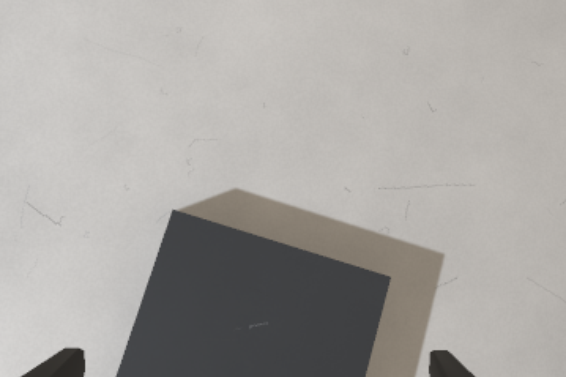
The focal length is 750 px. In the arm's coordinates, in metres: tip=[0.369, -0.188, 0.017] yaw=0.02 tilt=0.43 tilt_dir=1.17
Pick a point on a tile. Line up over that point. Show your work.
Tile: at (243, 363)
Going straight down, the gripper lands at: (227, 329)
Offset right in the image ≈ 0.004 m
Offset up in the image ≈ -0.008 m
Image right, in the arm's axes = (cos(yaw), sin(yaw)) = (cos(0.02), sin(0.02)) = (1.000, 0.020)
Image up, in the arm's axes = (-sin(yaw), cos(yaw)) = (-0.020, 1.000)
Move = offset right · image right + offset up · image up = 0.004 · (1.000, 0.020) + (-0.008) · (-0.020, 1.000) = (0.004, -0.008) m
Goal = tip + move = (0.369, -0.188) + (0.004, -0.008) = (0.373, -0.196) m
Length of the move = √(0.004² + (-0.008)²) = 0.009 m
Already lined up (within 0.02 m)? 0.009 < 0.02, so yes
